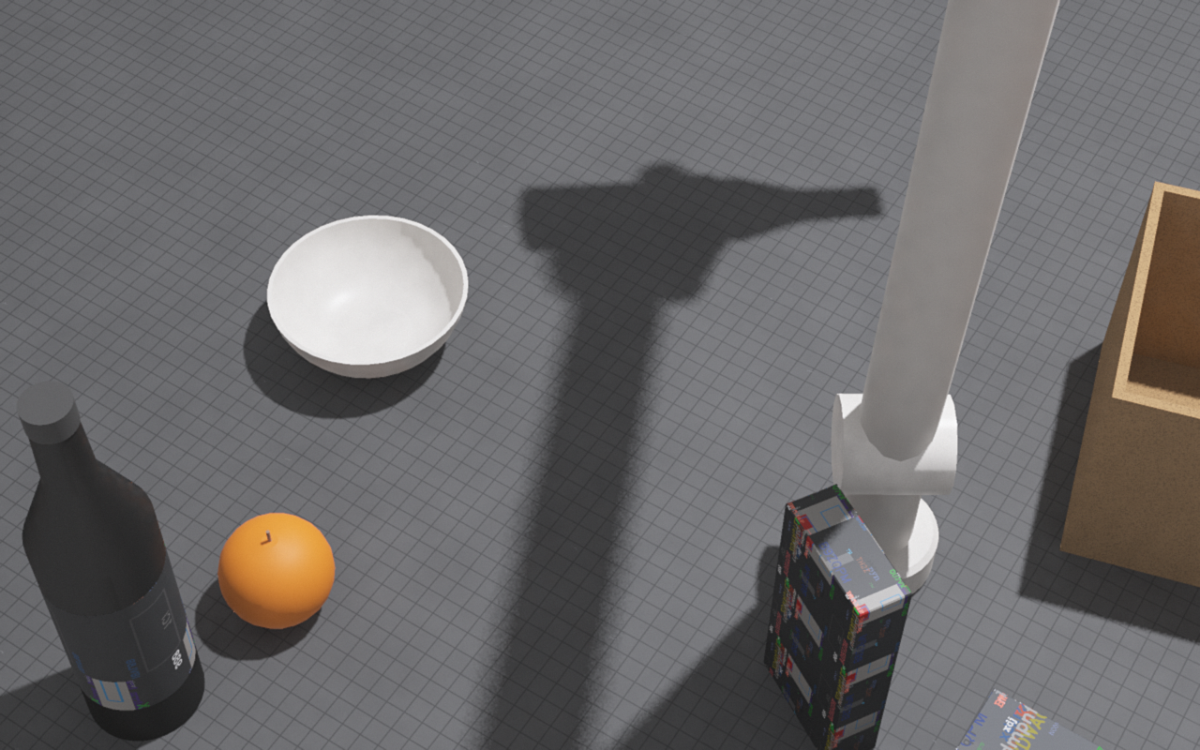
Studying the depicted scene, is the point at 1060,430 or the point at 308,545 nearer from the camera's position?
the point at 308,545

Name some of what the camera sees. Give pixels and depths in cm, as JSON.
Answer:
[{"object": "box", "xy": [834, 622], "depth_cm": 110.8}]

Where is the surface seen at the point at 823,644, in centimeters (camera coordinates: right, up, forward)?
(13.4, -16.2, 113.9)

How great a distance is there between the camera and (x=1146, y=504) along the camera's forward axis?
49.25 inches

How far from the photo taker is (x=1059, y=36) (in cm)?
165.9

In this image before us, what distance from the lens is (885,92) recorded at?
5.288ft

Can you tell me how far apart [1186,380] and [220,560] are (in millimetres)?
713

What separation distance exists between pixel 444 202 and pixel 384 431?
0.235 metres

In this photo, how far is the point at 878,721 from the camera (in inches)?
46.85

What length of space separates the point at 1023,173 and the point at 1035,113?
0.074 meters

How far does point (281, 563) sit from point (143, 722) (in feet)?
0.429

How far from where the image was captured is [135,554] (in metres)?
1.084

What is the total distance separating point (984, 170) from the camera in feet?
3.132

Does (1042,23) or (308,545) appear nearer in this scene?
(1042,23)

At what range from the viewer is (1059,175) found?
1549mm

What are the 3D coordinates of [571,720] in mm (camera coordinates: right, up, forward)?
(-19, -224, 1230)

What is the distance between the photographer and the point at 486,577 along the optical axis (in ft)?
4.262

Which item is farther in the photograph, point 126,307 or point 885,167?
point 885,167
